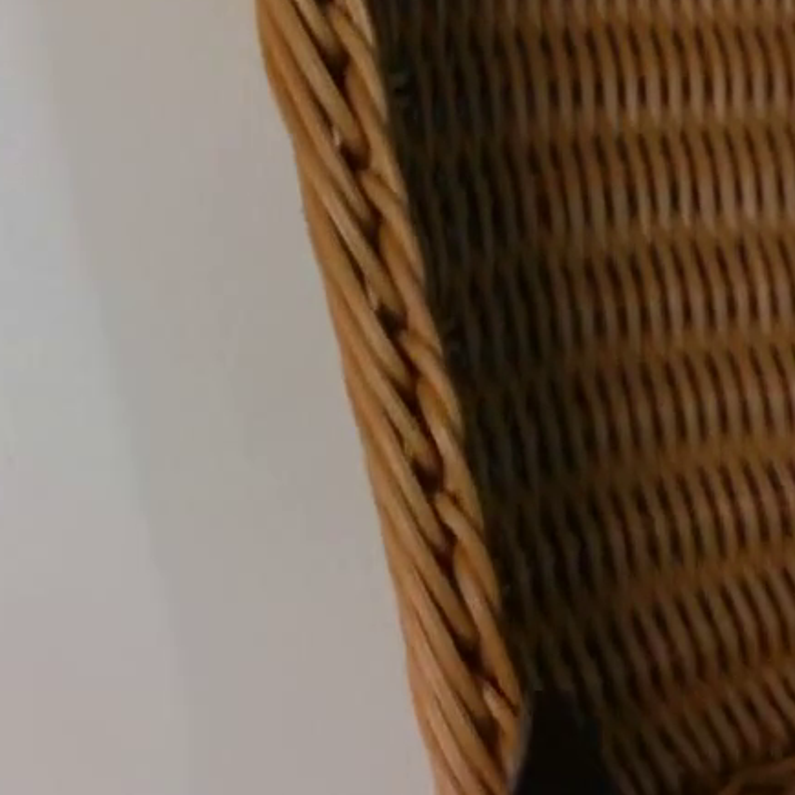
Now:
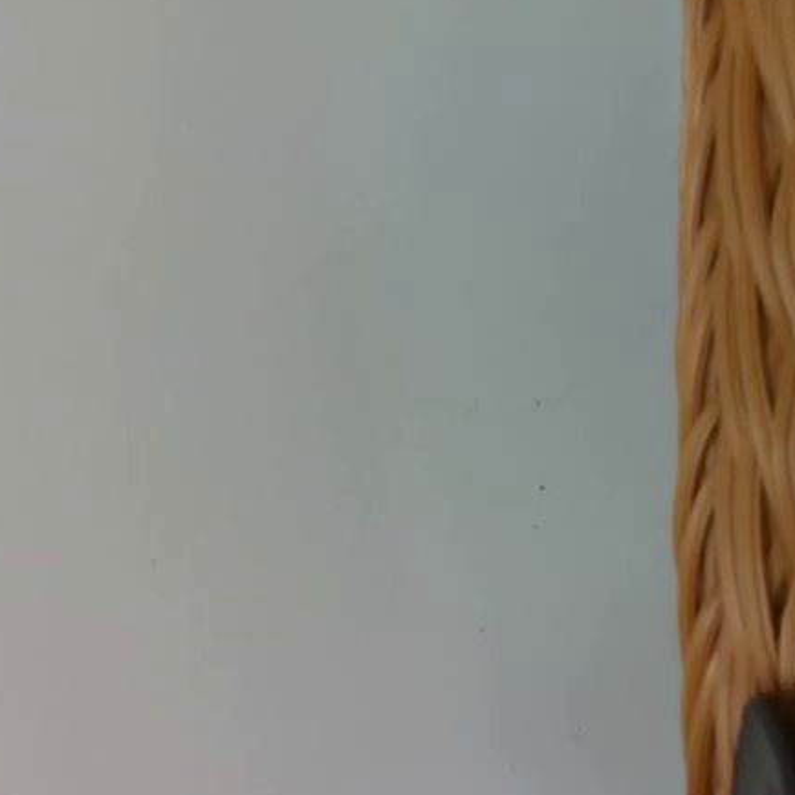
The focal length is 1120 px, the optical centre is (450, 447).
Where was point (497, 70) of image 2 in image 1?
out of view
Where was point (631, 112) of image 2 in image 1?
out of view
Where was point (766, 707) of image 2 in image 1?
on the gripper
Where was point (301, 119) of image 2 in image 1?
out of view
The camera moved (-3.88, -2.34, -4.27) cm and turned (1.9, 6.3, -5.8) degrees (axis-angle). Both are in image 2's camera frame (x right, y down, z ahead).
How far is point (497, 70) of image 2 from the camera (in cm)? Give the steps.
Match in image 1: out of view, so can't triangulate
Estimated depth: about 28.2 cm
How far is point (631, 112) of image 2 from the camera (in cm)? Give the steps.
Match in image 1: out of view, so can't triangulate
Estimated depth: about 30.0 cm
